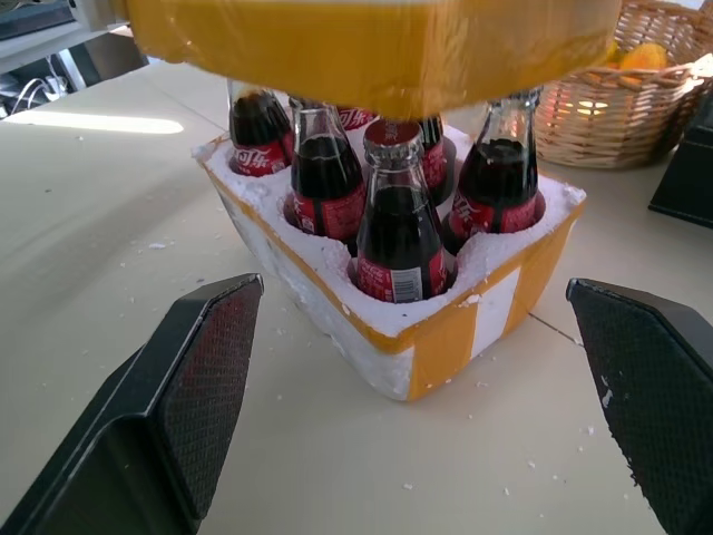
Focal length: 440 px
the surface at x=626, y=383 depth	8.0 cm
wicker basket position in the image	x=625, y=83
